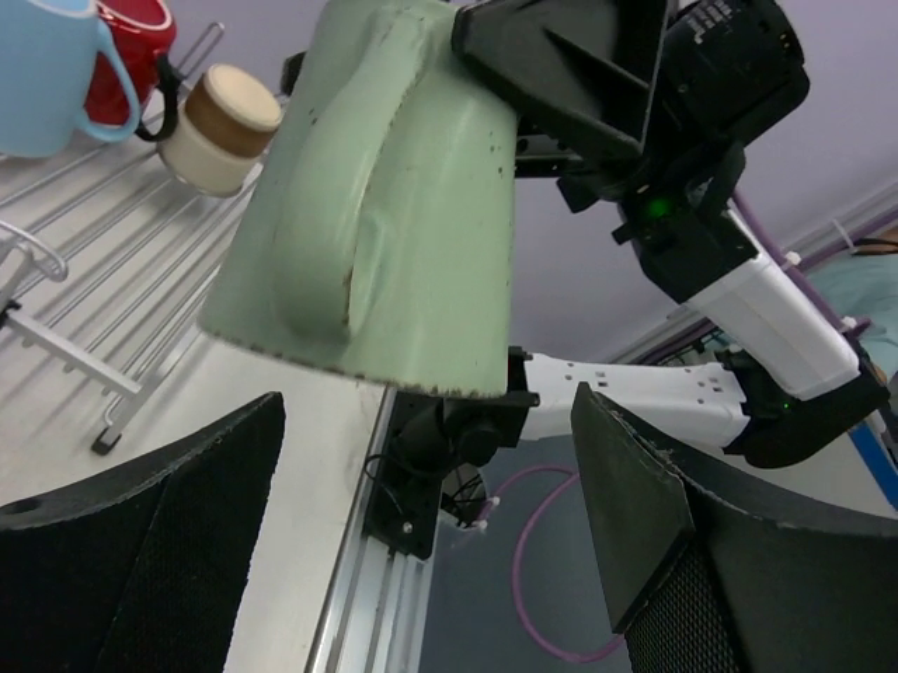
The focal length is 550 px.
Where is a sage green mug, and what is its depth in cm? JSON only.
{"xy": [366, 269], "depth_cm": 13.4}
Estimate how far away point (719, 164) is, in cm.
29.5
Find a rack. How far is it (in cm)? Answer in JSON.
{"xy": [107, 269], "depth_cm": 41.7}
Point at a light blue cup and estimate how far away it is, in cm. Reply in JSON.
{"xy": [51, 38], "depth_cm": 31.5}
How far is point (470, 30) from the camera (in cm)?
14.3
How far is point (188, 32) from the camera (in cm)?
59.6
